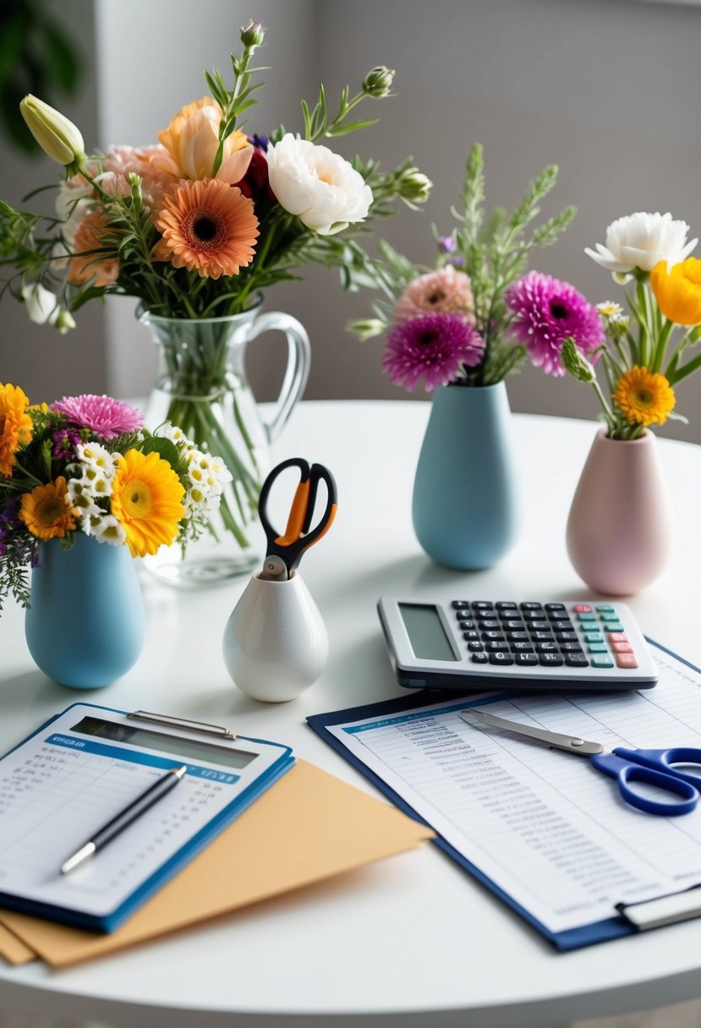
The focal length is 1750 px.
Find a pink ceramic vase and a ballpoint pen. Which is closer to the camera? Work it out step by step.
Pink ceramic vase: at (620, 515), depth: about 123.9 cm
Ballpoint pen: at (124, 817), depth: about 97.9 cm
Compare the depths: 97.9 < 123.9
Closer to the camera: ballpoint pen
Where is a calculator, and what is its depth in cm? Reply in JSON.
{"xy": [515, 643], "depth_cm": 114.4}
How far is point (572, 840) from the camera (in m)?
0.988
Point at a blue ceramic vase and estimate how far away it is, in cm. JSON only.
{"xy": [468, 478], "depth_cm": 128.1}
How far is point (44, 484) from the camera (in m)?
1.069
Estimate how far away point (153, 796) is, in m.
0.994
